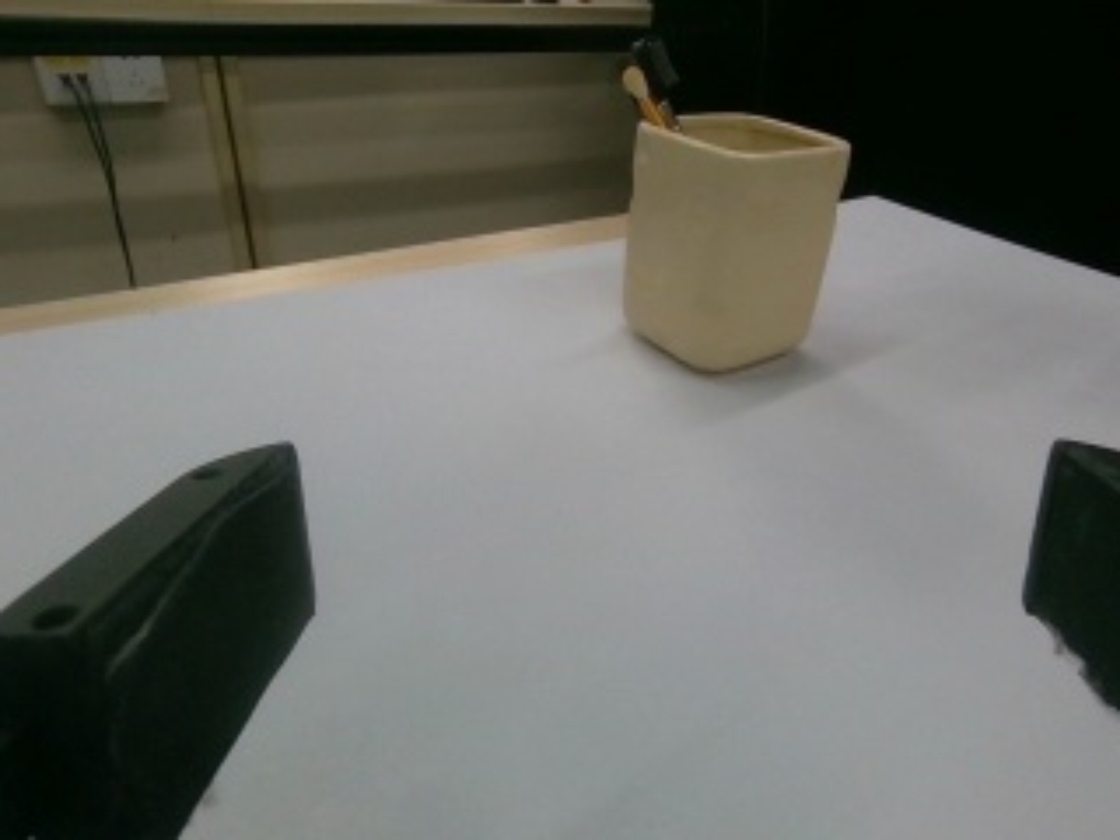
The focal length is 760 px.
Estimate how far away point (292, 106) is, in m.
1.393
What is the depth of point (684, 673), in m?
0.224
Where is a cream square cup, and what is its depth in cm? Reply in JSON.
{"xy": [736, 183], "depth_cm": 32.6}
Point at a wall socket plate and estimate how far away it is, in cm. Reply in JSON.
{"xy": [124, 78], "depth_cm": 120.4}
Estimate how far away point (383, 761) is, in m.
0.193
